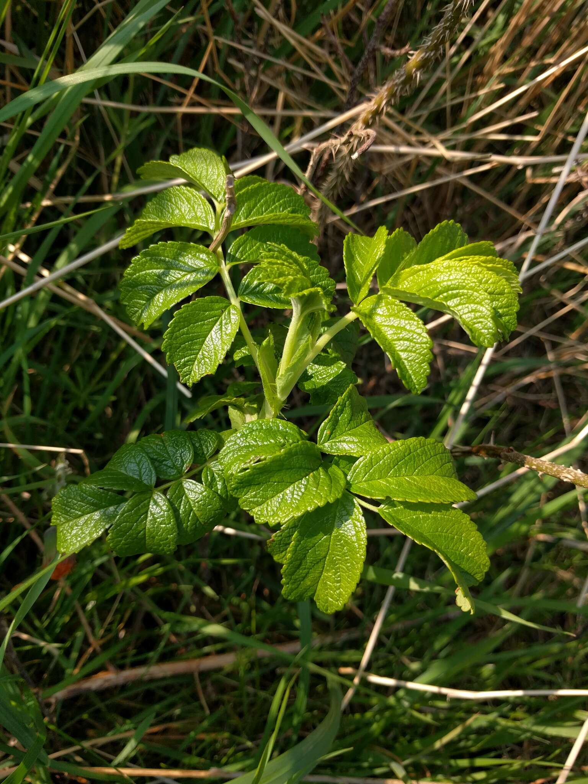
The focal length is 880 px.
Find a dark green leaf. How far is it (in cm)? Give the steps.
Pixel: (165, 278)
Endpoints: (124, 304), (208, 250)
Apparent size = sqrt((208 - 124)^2 + (304 - 250)^2) = 100 px
True size: about 3.5 cm
Distance = focal length * true size / apparent size = 880 * 3.5 / 100 = 30.8 cm
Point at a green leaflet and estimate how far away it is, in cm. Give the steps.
Pixel: (463, 296)
Endpoints: (398, 273), (516, 317)
Apparent size = sqrt((516 - 398)^2 + (317 - 273)^2) = 126 px
True size: about 4.0 cm
Distance = focal length * true size / apparent size = 880 * 4.0 / 126 = 27.9 cm
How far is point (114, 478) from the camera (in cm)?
31.1
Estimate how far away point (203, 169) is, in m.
0.32
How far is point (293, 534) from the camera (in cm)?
28.9
